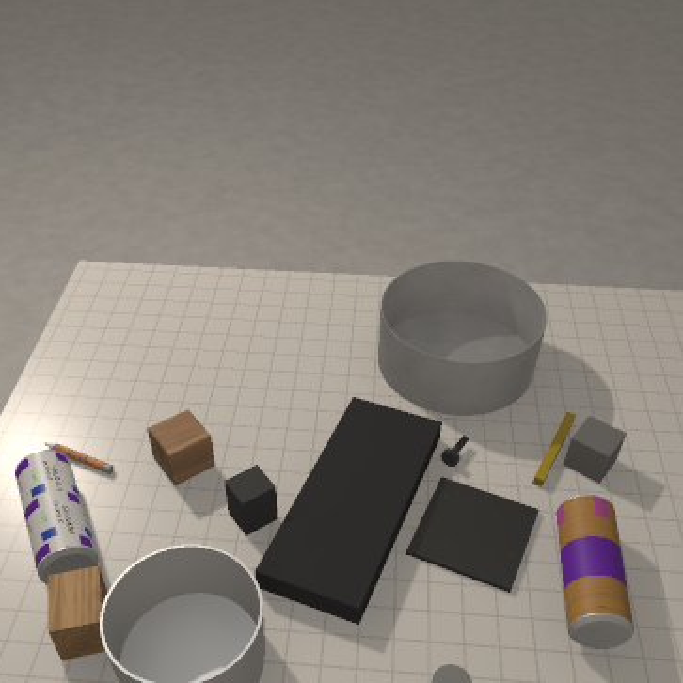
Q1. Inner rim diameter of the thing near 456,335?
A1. 181 mm

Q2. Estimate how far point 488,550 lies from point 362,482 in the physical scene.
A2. 136 mm

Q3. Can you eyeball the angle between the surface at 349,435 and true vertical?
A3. 90°

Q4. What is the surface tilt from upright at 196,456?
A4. 1°

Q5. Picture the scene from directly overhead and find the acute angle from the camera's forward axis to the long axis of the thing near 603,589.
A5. 5°

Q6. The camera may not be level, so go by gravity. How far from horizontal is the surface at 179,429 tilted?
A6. 0°

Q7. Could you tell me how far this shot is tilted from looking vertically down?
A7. 50°

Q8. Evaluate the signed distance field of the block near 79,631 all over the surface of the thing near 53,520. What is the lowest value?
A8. 14 mm

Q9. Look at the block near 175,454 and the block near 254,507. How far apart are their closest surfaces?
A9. 61 mm

